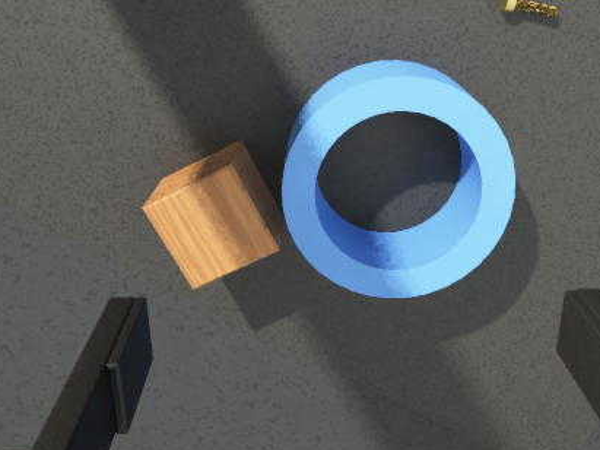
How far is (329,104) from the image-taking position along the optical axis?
0.989ft

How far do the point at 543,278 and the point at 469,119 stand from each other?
0.411 feet

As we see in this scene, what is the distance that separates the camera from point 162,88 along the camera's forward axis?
349 millimetres

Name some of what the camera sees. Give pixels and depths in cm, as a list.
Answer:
- bolt [526, 6]: 32.4 cm
- block [216, 215]: 32.2 cm

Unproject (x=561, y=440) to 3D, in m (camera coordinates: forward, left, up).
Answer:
(0.420, -0.160, -0.132)

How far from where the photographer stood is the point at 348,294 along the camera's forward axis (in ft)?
1.272

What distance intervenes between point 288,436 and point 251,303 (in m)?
0.094

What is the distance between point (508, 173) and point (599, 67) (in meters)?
0.081

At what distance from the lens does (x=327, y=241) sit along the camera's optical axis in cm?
32.5

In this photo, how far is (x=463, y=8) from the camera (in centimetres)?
33.2

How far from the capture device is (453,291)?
385mm

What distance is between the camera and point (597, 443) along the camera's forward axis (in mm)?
422

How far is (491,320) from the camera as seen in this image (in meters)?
0.392

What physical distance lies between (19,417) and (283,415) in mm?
159

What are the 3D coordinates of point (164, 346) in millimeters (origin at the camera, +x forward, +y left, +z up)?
(404, 78, -70)
